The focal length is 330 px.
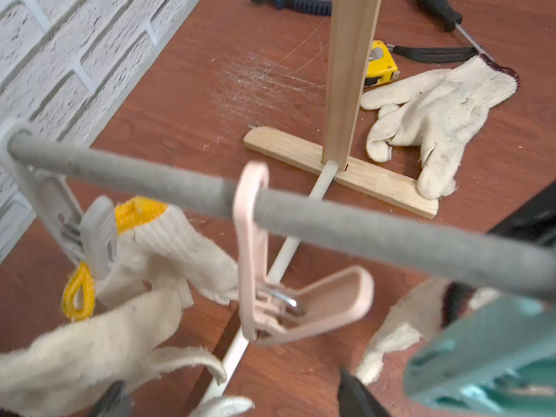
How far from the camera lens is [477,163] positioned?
1.282ft

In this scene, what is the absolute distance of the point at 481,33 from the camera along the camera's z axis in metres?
0.47

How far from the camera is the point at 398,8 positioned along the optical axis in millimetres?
501

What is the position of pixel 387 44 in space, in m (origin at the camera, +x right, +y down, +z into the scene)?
(0.144, -0.207, 0.461)

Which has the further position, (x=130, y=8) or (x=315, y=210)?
(x=130, y=8)

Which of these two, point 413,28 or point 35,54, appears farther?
point 413,28

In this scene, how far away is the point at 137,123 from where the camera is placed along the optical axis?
1.438 feet

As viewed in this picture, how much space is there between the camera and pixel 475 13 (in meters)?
0.48

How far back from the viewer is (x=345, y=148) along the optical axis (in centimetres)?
33.9

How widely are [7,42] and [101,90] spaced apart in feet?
0.44

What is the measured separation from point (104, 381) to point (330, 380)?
0.706 ft

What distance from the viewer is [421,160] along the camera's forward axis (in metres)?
0.39

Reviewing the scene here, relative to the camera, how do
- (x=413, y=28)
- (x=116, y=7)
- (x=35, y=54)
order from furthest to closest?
(x=413, y=28) > (x=116, y=7) > (x=35, y=54)

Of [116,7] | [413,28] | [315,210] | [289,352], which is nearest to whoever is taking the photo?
[315,210]

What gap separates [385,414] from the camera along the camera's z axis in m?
0.08

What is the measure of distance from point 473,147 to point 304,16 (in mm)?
296

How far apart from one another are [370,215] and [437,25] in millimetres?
512

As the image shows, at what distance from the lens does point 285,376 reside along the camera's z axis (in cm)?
31.0

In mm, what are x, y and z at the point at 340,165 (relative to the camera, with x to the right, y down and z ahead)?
(65, -44, 370)

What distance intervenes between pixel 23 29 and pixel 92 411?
426mm

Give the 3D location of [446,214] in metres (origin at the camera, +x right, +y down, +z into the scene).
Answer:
(0.173, 0.006, 0.368)

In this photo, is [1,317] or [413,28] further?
[413,28]

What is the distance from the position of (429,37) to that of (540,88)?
141 mm
